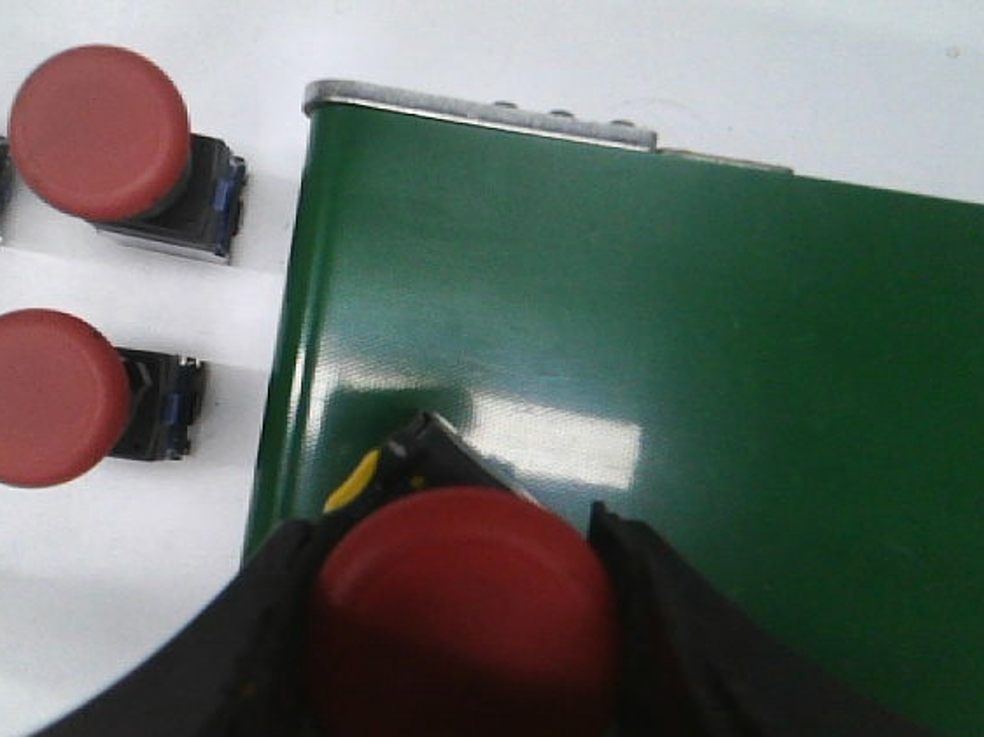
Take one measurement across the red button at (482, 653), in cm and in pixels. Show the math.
True span ~ 3.7 cm
Edge pixels: (309, 653), (615, 653)
Apparent span = 615 - 309 = 306 px
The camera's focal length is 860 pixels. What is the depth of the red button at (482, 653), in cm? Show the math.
Distance from the camera = focal length * true span / apparent span = 860 * 3.7 / 306 = 10.4 cm
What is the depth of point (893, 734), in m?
0.070
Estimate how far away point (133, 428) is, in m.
0.216
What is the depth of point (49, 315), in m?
0.182
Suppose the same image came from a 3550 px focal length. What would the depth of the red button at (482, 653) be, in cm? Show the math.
Distance from the camera = focal length * true span / apparent span = 3550 * 3.7 / 306 = 42.9 cm
